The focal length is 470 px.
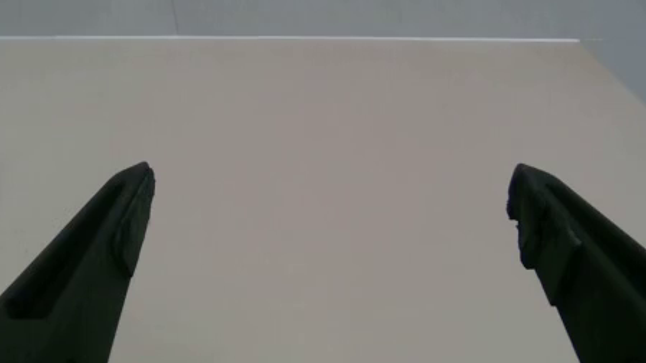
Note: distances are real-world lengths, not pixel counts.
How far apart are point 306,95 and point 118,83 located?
0.233 metres

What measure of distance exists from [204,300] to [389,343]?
0.138m

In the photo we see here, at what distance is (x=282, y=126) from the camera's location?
0.504 meters

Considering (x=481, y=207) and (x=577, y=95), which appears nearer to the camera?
(x=481, y=207)

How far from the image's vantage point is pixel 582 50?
2.253ft

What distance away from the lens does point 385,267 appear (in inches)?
14.68

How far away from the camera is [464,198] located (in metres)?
0.428

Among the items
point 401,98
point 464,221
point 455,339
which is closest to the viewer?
point 455,339

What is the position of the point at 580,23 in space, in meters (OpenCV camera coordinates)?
(0.388, -0.239, 0.733)

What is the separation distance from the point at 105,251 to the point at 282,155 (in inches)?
14.99

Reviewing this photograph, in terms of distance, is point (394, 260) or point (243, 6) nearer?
point (394, 260)

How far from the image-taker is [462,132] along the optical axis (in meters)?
0.503

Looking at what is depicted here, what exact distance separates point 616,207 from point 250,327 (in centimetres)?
33.3

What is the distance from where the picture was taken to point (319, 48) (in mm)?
692

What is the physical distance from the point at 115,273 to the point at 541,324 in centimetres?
32.8

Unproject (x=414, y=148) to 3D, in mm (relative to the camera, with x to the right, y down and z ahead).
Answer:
(90, -33, 480)

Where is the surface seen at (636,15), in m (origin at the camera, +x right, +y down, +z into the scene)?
(0.466, -0.248, 0.726)

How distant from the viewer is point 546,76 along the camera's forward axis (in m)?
0.615

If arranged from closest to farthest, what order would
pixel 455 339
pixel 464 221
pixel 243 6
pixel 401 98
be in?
pixel 455 339, pixel 464 221, pixel 401 98, pixel 243 6

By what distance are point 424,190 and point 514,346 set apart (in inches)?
6.12

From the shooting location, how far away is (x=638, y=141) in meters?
0.506

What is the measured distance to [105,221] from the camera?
93mm

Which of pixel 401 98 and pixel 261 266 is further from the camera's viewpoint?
pixel 401 98
